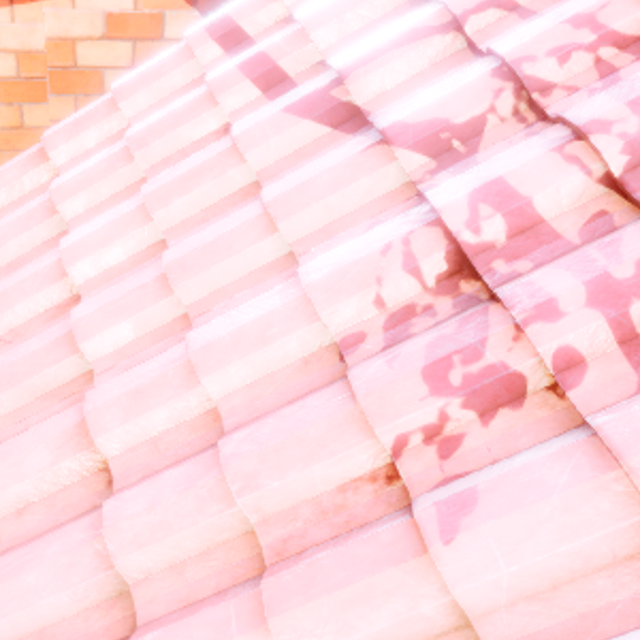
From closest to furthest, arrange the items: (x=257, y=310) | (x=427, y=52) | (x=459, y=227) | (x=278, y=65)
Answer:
(x=459, y=227), (x=257, y=310), (x=427, y=52), (x=278, y=65)

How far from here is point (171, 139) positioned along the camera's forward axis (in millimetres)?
2570

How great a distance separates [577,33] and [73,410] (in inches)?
70.9

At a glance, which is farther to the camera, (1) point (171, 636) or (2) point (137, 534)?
(2) point (137, 534)

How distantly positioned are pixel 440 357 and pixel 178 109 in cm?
154

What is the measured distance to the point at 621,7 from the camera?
79.6 inches

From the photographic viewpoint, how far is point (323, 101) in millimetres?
2314

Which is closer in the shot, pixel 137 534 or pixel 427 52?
pixel 137 534

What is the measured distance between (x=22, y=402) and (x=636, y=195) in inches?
74.5

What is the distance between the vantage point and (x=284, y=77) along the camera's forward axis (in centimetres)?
254

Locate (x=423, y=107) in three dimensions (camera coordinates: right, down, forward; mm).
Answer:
(280, -612, 2077)

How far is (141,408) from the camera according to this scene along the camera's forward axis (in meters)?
1.92

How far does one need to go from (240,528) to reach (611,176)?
4.13 feet

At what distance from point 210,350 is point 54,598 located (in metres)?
0.79

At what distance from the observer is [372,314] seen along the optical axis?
6.13ft

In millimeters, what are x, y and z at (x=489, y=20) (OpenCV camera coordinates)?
(498, -920, 2252)

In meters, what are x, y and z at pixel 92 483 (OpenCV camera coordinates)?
(-0.69, 0.49, 1.95)

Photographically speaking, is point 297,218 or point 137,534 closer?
point 137,534

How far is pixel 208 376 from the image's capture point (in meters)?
1.89

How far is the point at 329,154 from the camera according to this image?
2173 mm

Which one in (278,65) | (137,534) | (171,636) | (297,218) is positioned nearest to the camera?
(171,636)

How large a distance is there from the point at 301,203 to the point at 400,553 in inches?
42.3

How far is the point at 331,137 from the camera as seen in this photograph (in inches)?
90.8
